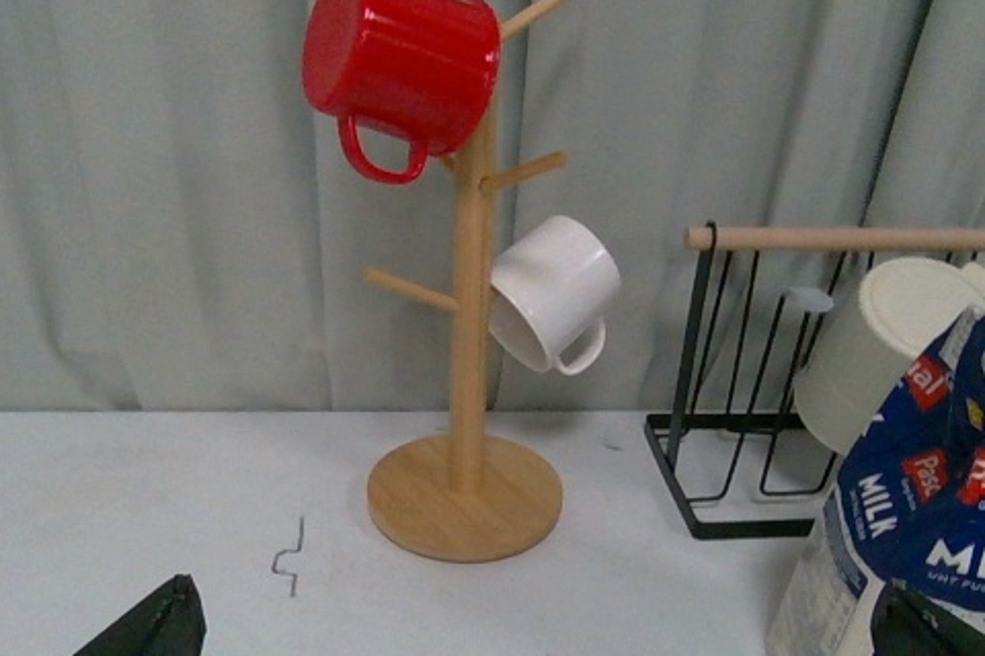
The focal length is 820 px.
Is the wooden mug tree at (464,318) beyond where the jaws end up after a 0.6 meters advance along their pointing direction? no
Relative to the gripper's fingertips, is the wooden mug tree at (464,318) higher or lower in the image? higher
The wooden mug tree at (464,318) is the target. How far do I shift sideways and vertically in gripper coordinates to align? 0.001 meters right, 0.114 meters down
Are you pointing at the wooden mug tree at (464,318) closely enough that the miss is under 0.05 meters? no
